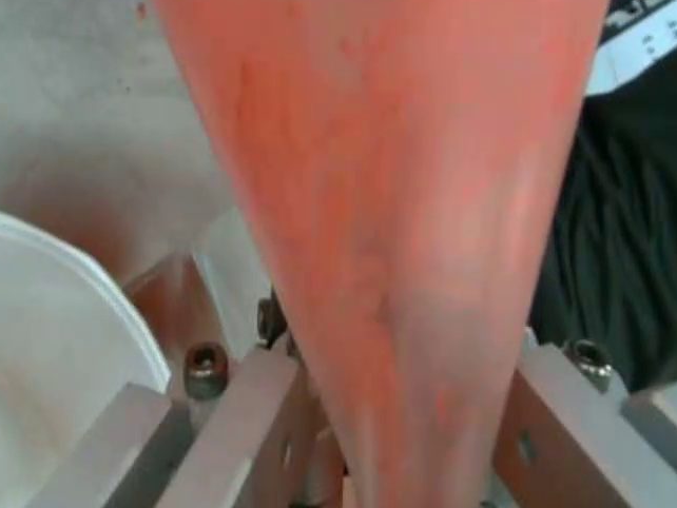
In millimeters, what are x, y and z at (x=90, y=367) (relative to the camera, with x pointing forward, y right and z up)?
(277, -138, -47)

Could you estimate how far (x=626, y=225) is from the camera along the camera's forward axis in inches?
24.53

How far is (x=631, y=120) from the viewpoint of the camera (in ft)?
2.068

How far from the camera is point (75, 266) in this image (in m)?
0.248

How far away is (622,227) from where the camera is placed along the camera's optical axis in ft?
2.062

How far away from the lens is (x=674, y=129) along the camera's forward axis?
59.2 centimetres

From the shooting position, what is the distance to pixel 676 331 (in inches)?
23.15

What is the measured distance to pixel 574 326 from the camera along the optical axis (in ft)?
2.151

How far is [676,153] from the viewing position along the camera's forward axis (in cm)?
58.8

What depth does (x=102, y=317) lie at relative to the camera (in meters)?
0.266

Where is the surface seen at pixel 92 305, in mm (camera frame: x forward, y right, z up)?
(261, -130, -20)
